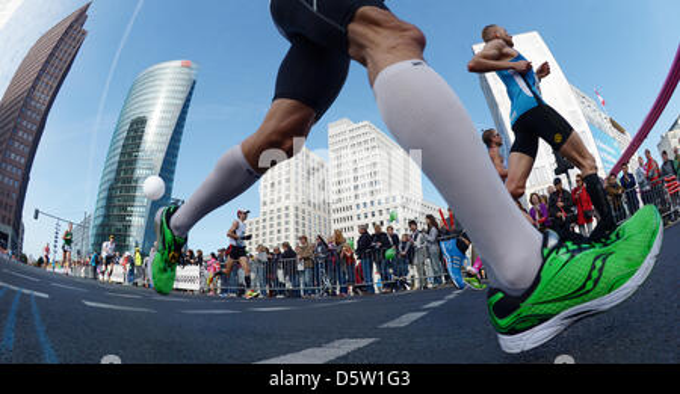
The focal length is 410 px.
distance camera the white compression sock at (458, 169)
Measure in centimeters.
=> 59.7 cm
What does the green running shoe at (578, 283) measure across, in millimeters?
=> 132 mm
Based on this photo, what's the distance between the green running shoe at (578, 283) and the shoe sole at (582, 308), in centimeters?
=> 3.7 cm
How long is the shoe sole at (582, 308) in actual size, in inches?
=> 10.5 in
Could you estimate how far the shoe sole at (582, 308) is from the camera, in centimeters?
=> 57.7 cm
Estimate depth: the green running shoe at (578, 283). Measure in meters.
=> 0.575 m
